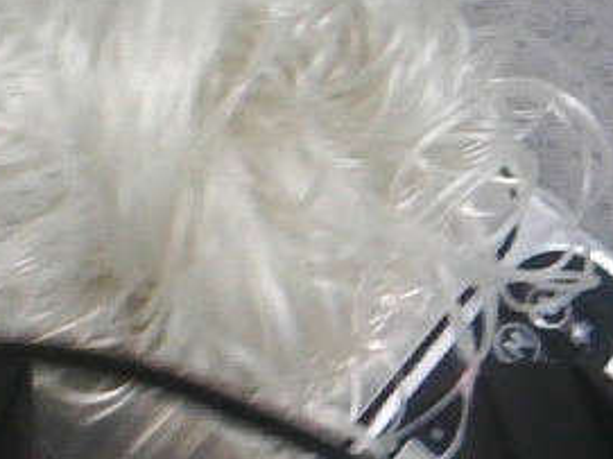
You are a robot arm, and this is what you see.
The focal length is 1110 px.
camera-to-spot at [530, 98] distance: 349mm
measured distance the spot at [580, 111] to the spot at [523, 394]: 259mm
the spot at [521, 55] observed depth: 354mm
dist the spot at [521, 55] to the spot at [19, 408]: 281mm
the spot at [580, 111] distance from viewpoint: 349mm
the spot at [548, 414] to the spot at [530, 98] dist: 260mm
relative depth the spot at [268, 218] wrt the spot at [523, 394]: 111mm
